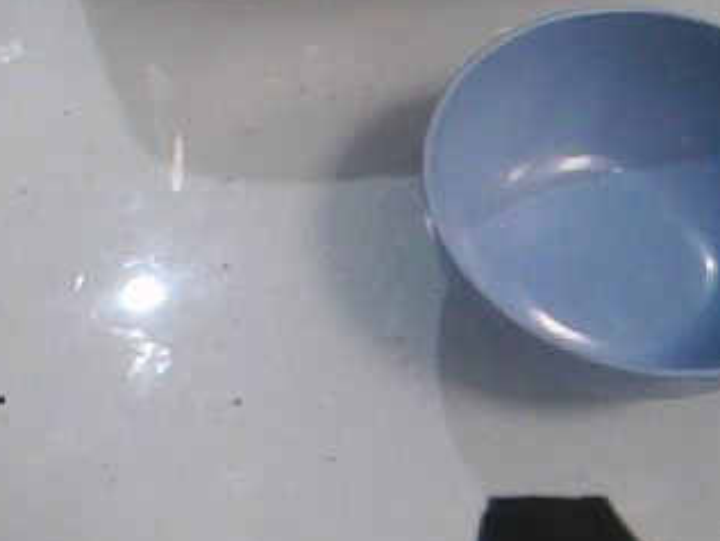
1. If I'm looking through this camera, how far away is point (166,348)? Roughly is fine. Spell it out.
Three hundred sixty-seven millimetres.
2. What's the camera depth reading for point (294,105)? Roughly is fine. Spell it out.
Four hundred twenty-five millimetres.
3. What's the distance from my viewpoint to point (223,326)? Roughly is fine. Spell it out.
Three hundred seventy-three millimetres.
